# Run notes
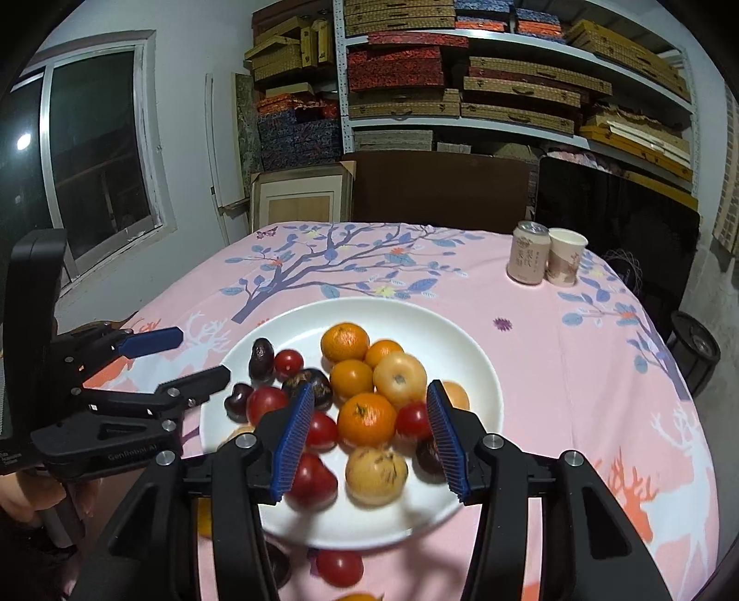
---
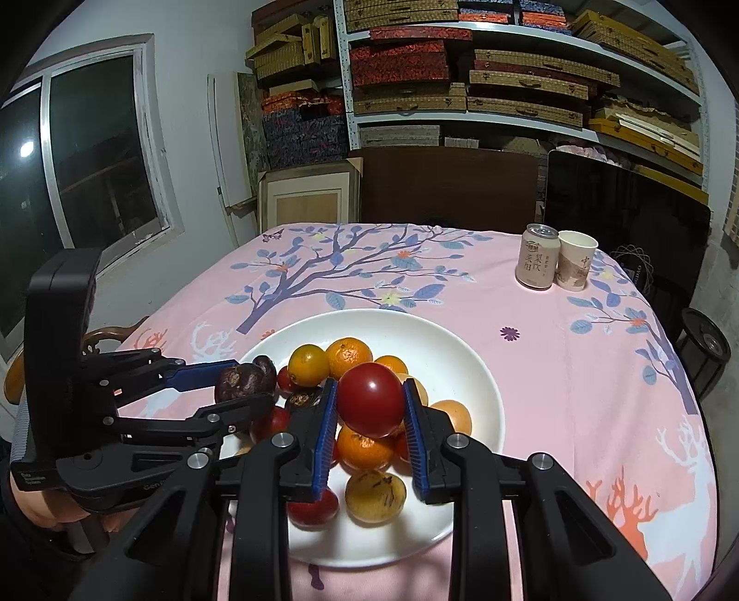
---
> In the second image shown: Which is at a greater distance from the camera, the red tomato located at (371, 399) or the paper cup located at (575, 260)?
paper cup
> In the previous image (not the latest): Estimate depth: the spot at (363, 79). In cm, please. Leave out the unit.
94
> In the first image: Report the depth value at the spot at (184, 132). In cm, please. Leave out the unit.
98
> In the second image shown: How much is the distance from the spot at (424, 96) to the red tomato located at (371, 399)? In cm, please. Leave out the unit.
133
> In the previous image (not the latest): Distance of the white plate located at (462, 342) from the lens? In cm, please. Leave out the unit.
27
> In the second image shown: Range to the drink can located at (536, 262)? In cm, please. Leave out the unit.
37
